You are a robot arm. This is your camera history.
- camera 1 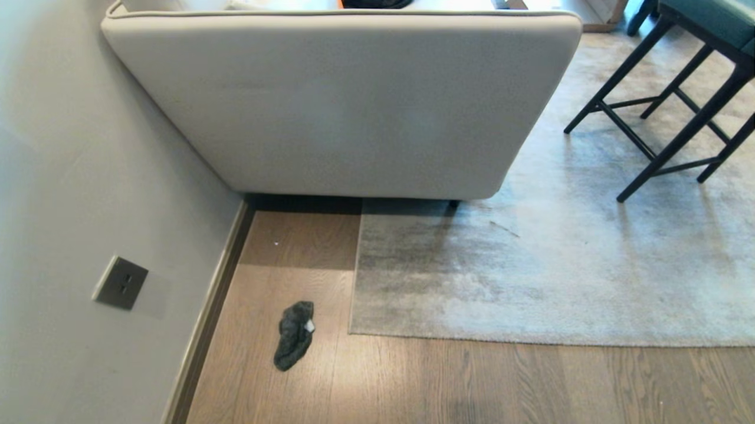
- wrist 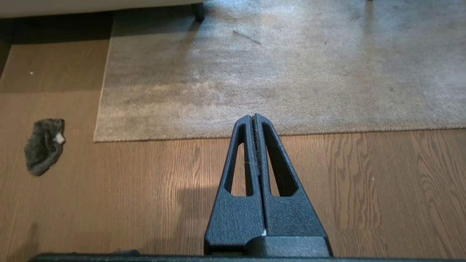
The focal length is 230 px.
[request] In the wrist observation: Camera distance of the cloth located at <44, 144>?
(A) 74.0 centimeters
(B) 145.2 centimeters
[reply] (A) 74.0 centimeters
